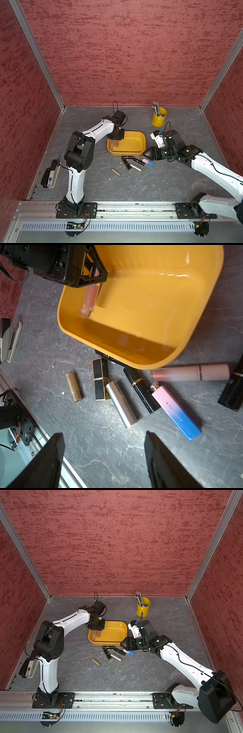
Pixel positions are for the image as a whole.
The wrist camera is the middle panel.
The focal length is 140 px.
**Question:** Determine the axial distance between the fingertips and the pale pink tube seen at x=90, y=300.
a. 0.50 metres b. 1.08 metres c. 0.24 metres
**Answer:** c.

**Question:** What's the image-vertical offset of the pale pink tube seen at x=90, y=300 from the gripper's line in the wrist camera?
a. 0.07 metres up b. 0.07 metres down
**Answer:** a.

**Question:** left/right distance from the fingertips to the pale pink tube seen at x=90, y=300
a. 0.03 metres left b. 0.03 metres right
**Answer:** a.

